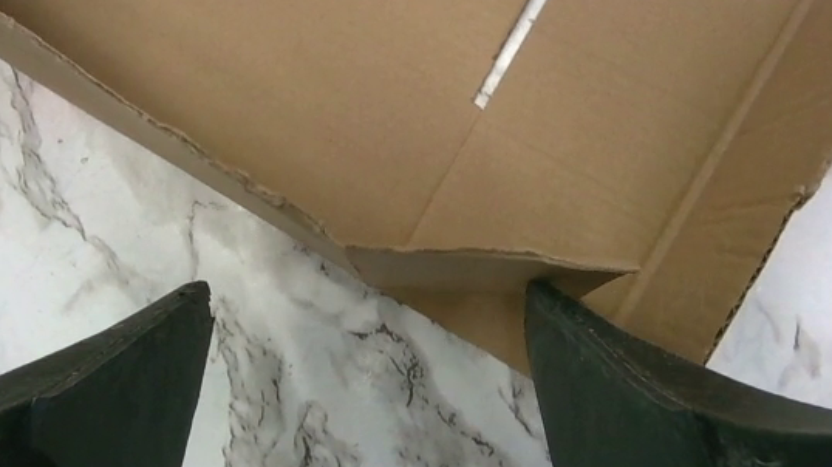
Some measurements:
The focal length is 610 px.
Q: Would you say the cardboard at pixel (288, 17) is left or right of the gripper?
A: Left.
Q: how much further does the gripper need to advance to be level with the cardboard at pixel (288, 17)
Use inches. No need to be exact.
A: Approximately 3 inches.
